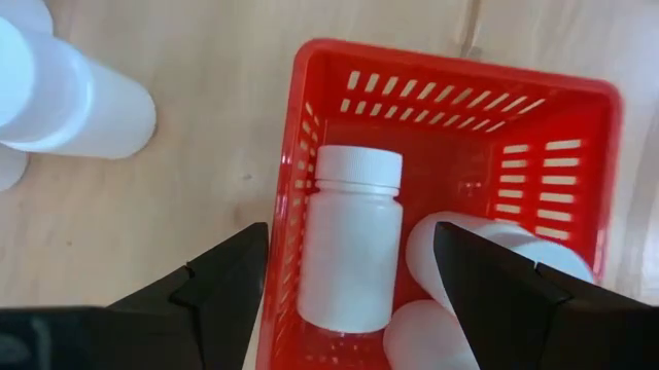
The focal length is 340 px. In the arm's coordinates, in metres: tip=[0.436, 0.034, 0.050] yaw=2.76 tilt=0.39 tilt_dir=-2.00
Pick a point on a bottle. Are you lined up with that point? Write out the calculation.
Bottle: pixel (353, 212)
Where the gripper would land: (354, 232)
Offset right in the picture ~ -0.001 m
Offset up in the picture ~ 0.007 m
Picture right, in the arm's axes = (cos(yaw), sin(yaw)) = (cos(2.76), sin(2.76)) = (-0.928, 0.372)
Picture up, in the arm's axes = (-sin(yaw), cos(yaw)) = (-0.372, -0.928)
Move = offset right * picture right + offset up * picture up = -0.001 * (-0.928, 0.372) + 0.007 * (-0.372, -0.928) = (-0.002, -0.007) m
Goal = tip + move = (0.436, 0.034) + (-0.002, -0.007) = (0.434, 0.027) m
Length of the move = sqrt((-0.002)**2 + (-0.007)**2) = 0.007 m
Lined up (within 0.02 m)? 0.007 < 0.02, so yes
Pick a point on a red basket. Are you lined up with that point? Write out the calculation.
Red basket: pixel (501, 133)
Where the gripper would land: (354, 232)
Offset right in the picture ~ 0.074 m
Offset up in the picture ~ 0.044 m
Picture right, in the arm's axes = (cos(yaw), sin(yaw)) = (cos(2.76), sin(2.76)) = (-0.928, 0.372)
Picture up, in the arm's axes = (-sin(yaw), cos(yaw)) = (-0.372, -0.928)
Move = offset right * picture right + offset up * picture up = 0.074 * (-0.928, 0.372) + 0.044 * (-0.372, -0.928) = (-0.085, -0.013) m
Goal = tip + move = (0.436, 0.034) + (-0.085, -0.013) = (0.351, 0.021) m
Length of the move = sqrt((-0.085)**2 + (-0.013)**2) = 0.086 m
Lined up (within 0.02 m)? 0.086 >= 0.02, so no
